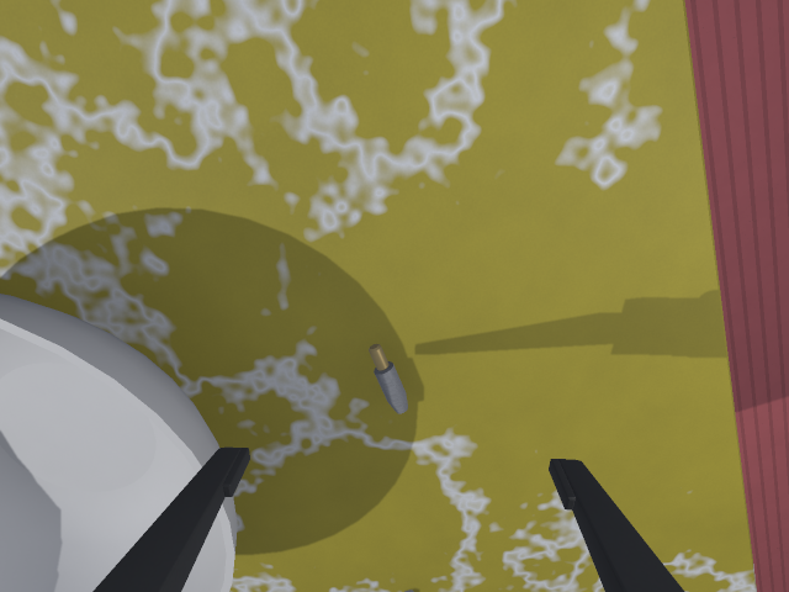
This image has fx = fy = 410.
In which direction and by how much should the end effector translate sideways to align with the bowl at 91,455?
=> left by 14.3 centimetres
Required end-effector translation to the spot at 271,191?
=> left by 4.8 centimetres, up by 7.3 centimetres and forward by 5.2 centimetres
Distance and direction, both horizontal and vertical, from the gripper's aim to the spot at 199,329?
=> left by 8.4 centimetres and up by 1.7 centimetres
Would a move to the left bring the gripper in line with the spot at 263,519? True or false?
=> true
